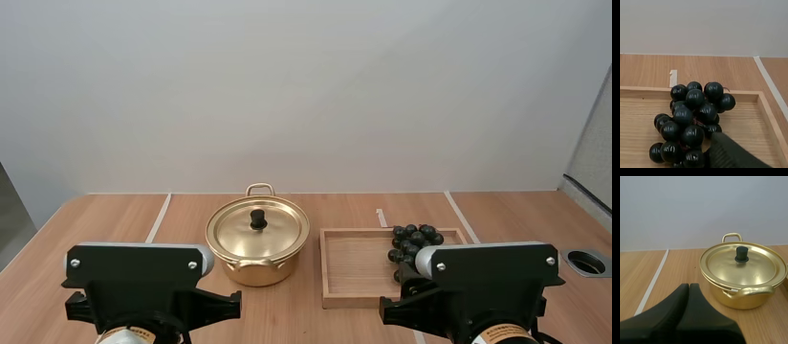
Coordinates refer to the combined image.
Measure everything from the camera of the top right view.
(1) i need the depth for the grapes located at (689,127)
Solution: Close to 0.233 metres.
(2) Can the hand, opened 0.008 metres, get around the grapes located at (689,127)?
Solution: No
